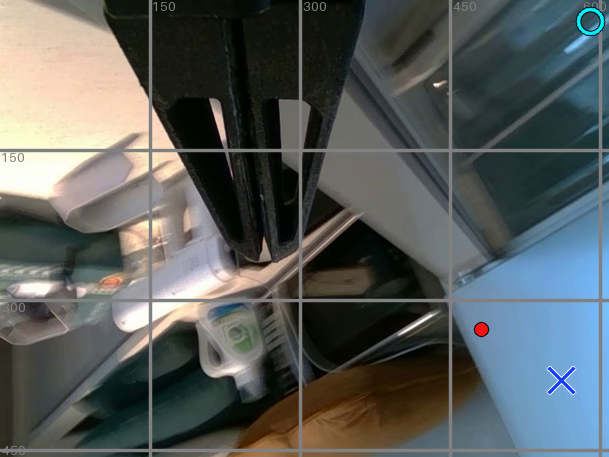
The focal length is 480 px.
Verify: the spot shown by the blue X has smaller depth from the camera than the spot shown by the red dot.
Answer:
yep
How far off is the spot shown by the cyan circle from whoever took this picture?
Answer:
about 615 millimeters
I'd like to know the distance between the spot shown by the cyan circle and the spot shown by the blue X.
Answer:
about 458 millimeters
